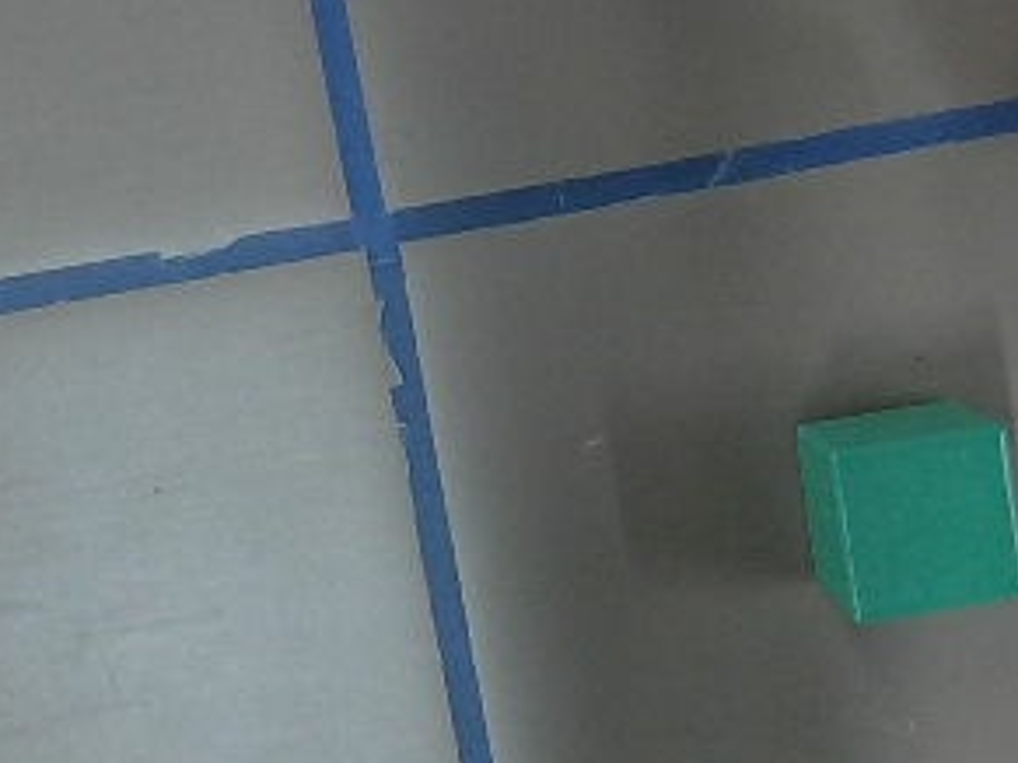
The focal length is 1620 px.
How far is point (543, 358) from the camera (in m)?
0.482
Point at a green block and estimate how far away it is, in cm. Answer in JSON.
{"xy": [911, 488], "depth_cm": 44.0}
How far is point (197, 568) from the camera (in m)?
0.485
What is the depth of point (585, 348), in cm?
48.2
